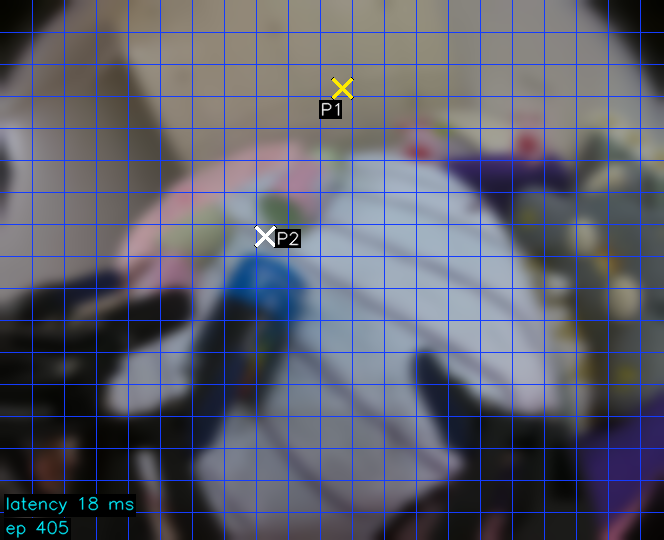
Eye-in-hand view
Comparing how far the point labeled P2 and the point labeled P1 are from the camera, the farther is the point labeled P1.
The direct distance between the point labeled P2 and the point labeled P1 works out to 1769 mm.
